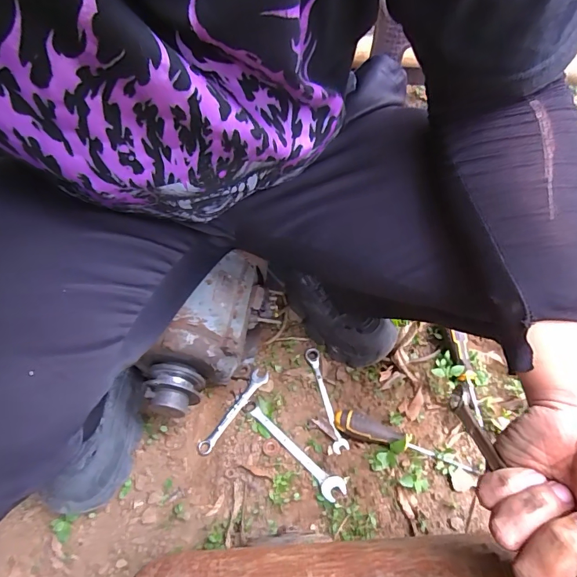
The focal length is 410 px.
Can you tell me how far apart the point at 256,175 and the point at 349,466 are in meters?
0.410

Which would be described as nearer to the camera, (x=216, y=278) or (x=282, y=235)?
(x=282, y=235)

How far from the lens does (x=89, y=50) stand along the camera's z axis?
0.632 feet

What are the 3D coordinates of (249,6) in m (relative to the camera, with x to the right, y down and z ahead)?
(-0.019, -0.137, 0.195)

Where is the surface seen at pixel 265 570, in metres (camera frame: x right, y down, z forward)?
(-0.016, 0.193, 0.285)

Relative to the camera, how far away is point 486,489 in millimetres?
254

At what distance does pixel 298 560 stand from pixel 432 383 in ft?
1.224

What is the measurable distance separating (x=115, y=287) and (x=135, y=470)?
0.347 meters

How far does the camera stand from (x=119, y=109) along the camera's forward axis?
22.5 centimetres

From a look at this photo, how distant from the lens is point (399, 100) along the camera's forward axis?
42.8cm

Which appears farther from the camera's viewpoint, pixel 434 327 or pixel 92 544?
pixel 434 327

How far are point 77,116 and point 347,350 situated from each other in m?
0.478

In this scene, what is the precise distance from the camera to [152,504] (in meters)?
0.525

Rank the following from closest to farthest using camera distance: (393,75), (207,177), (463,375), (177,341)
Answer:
(207,177) → (393,75) → (177,341) → (463,375)

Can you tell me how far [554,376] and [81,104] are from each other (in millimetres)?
316

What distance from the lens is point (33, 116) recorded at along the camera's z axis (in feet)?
0.717

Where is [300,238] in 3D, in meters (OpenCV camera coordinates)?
(0.013, -0.053, 0.431)

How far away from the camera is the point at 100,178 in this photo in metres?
0.256

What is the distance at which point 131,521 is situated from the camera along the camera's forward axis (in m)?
0.515

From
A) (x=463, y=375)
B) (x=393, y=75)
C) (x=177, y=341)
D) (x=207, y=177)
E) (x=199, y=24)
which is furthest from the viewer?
(x=463, y=375)

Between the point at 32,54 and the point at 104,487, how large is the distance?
1.587 ft

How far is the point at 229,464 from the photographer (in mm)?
550

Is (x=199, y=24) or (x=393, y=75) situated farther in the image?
(x=393, y=75)
